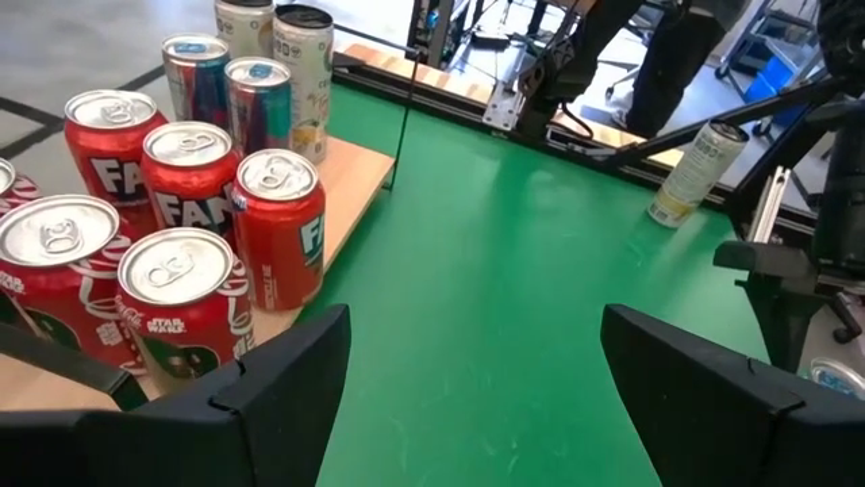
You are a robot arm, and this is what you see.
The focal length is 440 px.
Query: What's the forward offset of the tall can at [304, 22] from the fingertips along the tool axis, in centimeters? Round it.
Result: 37 cm
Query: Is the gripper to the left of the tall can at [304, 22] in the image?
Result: no
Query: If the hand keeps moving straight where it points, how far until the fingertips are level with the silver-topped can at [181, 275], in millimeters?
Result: 112 mm
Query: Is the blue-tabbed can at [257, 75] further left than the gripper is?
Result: yes
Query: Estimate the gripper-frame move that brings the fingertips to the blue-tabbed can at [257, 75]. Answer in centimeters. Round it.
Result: 16 cm to the left / 7 cm up / 30 cm forward
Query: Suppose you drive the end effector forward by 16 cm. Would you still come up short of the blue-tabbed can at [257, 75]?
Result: yes
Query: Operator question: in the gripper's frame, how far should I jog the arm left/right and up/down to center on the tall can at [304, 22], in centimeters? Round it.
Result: 14 cm to the left / 12 cm up
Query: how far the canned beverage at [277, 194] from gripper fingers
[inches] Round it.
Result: 9 in
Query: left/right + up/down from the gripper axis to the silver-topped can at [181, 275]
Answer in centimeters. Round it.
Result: 14 cm to the left / 4 cm down
